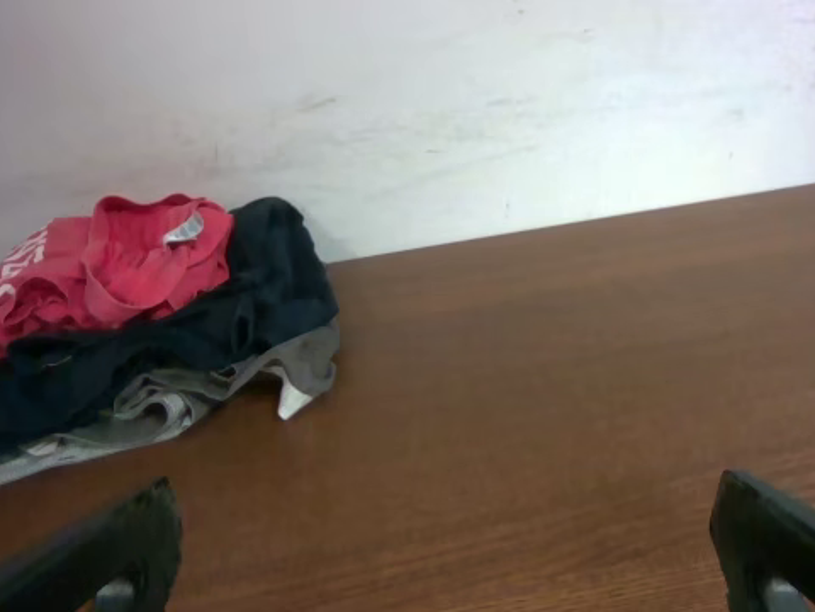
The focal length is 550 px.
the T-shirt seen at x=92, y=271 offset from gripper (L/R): 262 mm left.
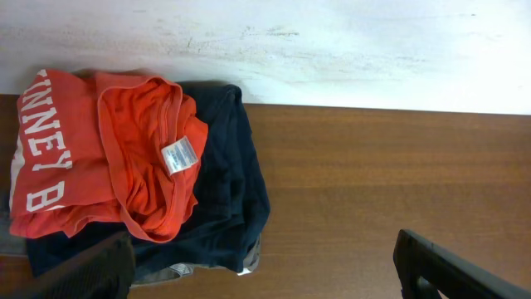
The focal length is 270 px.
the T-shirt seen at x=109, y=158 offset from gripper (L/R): 169 mm left.
